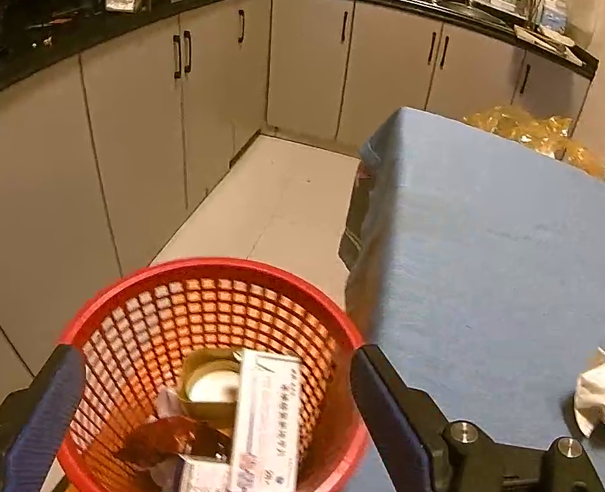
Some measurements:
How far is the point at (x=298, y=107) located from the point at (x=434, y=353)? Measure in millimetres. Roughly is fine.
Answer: 1694 mm
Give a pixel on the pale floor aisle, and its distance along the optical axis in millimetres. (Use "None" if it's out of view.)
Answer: (x=286, y=192), 1610 mm
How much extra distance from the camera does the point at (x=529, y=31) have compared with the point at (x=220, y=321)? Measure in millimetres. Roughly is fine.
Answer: 1030 mm
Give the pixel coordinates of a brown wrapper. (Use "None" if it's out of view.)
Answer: (x=168, y=438)
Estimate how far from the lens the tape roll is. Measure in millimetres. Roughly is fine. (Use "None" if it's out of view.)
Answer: 317 mm
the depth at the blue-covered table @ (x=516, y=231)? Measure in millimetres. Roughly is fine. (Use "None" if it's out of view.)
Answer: 407 mm
